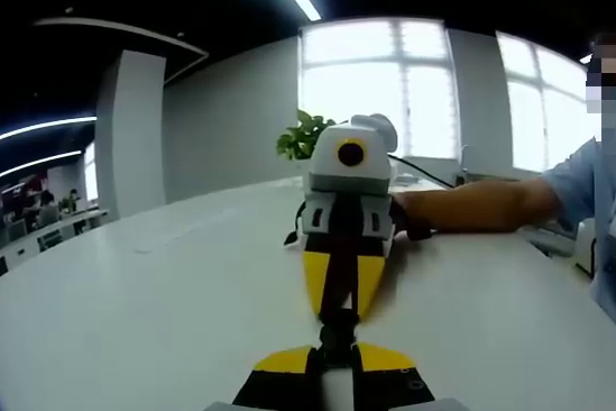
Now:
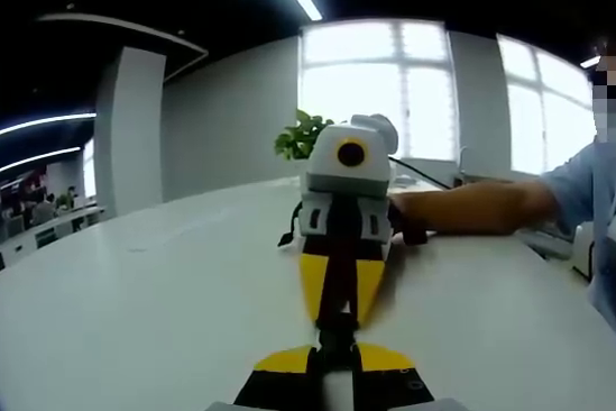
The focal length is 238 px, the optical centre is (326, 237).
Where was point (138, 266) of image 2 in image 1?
[141, 267]
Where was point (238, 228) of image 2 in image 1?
[240, 228]
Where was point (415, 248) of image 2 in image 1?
[417, 245]
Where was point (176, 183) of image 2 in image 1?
[179, 185]
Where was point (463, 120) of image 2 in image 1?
[464, 118]
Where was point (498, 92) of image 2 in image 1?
[500, 90]
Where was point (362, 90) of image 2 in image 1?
[363, 89]
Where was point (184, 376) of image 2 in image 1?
[187, 373]
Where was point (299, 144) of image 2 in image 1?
[300, 144]
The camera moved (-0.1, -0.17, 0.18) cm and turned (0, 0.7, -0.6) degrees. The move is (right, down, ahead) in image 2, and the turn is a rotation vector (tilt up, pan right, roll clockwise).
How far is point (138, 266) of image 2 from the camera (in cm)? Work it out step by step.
Same point in image 1: (141, 267)
Lens distortion: too large to triangulate
Depth by eye ≈ 24.0 cm
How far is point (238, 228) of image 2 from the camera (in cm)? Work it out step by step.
Same point in image 1: (240, 228)
Lens distortion: small
Without the rotation = (240, 228) rotated by (0, -0.7, 0.6) degrees = (237, 227)
Parallax in x = 237 - 238 = -1 px, too small to triangulate
Depth by eye ≈ 40.4 cm
